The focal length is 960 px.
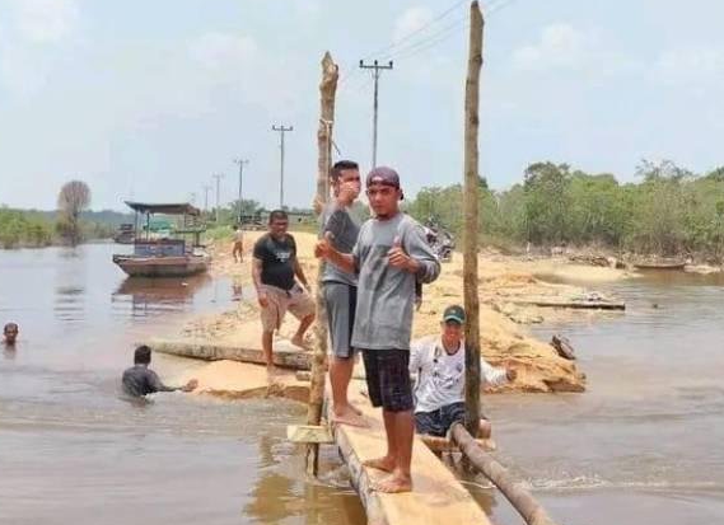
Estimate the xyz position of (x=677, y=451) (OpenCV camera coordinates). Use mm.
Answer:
(2700, 1624, 8312)

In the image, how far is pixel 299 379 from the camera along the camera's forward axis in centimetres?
1037

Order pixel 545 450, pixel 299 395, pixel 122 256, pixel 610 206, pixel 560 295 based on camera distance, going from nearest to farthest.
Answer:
pixel 545 450, pixel 299 395, pixel 560 295, pixel 122 256, pixel 610 206

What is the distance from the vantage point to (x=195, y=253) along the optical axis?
39842 millimetres

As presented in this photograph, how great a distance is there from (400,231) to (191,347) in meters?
8.39

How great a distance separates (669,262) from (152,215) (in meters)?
28.7

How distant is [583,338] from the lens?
18.0 m

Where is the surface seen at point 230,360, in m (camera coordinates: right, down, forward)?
(-1.63, 1.22, 11.93)

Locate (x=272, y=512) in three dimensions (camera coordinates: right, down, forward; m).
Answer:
(-0.55, 1.54, 5.90)

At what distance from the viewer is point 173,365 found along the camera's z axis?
12543 mm

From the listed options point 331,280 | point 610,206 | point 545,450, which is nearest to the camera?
point 331,280

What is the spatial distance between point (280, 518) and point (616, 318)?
17.9 metres

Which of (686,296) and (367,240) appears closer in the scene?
(367,240)

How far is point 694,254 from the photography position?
55.0 m

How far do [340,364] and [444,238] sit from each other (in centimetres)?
3102

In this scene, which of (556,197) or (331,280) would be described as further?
(556,197)

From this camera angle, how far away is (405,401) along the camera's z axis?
5.13 meters

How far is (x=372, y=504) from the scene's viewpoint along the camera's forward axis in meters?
5.04

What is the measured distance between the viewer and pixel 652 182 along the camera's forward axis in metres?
62.9

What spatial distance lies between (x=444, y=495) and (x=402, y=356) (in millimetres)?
751

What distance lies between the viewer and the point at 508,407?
34.0 ft

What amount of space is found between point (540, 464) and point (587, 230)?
184ft

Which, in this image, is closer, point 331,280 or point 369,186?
point 369,186
